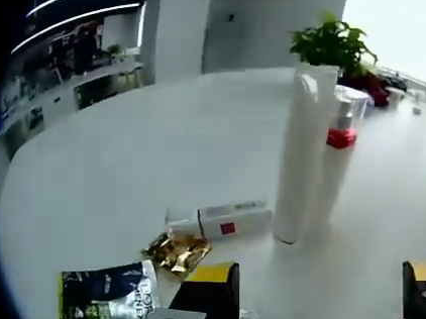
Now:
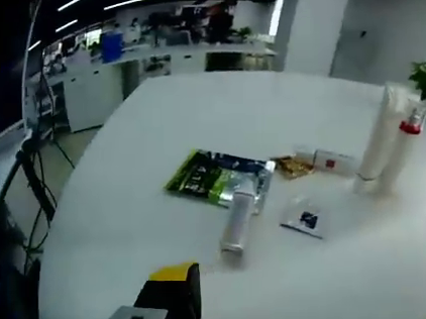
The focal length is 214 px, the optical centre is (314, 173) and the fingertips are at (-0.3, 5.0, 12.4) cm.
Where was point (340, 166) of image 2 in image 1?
[244, 224]
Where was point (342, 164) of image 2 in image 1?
[246, 220]
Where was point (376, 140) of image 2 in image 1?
[292, 171]
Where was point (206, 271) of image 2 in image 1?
out of view
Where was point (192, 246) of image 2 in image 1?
out of view
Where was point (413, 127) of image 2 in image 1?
[346, 135]
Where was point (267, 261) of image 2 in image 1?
out of view
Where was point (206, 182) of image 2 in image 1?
out of view
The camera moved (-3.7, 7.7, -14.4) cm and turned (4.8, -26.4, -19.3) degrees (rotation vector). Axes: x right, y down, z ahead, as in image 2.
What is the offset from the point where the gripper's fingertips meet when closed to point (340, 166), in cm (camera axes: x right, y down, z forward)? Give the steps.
In image 1: (244, 224)
Lens distortion: small
Without the rotation = (244, 224) rotated by (-4.8, 26.4, 19.3) degrees = (328, 231)
Parallax in y = 231 - 166 = 65 px
Pixels from centre = 231 - 173 = 58 px
Depth = (focal length * move down - pixels from centre * move ahead) / parallax = (214 * 7.7 - 58 * (-14.4)) / 65 = (1647.8 - (-835.2)) / 65 = 2483 / 65 = 38.2 cm
Right of the camera: about 4.6 cm
Down from the camera: about -1.4 cm
From the fingertips = (right, down, depth) - fingertips = (4.6, -1.4, 38.2) - (-0.3, 5.0, 12.4) = (4.9, -6.4, 25.8) cm
Would the fingertips close on that exact spot? no
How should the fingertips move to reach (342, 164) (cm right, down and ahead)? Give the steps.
In image 1: (246, 220)
Lens distortion: small
Without the rotation = (246, 220) rotated by (-4.8, 26.4, 19.3) degrees = (331, 228)
Parallax in y = 228 - 164 = 64 px
Pixels from centre = 228 - 173 = 55 px
Depth = (focal length * move down - pixels from centre * move ahead) / parallax = (214 * 7.7 - 55 * (-14.4)) / 64 = (1647.8 - (-792)) / 64 = 2439.8 / 64 = 38.1 cm
Right of the camera: about 5.0 cm
Down from the camera: about -1.8 cm
From the fingertips = (right, down, depth) - fingertips = (5.0, -1.8, 38.1) - (-0.3, 5.0, 12.4) = (5.3, -6.8, 25.7) cm
Would the fingertips close on that exact spot? no
